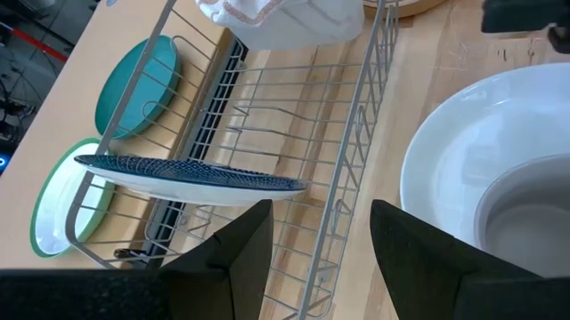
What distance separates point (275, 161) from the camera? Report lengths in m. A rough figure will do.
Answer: Point (275, 161) sits about 0.40 m away.
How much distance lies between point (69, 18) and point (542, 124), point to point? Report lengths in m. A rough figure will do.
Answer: roughly 3.89 m
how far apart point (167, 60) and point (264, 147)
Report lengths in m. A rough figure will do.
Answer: Around 0.36 m.
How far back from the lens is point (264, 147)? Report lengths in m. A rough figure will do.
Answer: 0.42 m, roughly.
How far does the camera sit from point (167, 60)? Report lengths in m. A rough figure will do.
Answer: That's 0.62 m.
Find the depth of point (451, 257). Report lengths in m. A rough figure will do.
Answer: Somewhere near 0.06 m.
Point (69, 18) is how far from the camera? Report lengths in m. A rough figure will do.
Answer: Somewhere near 2.91 m.
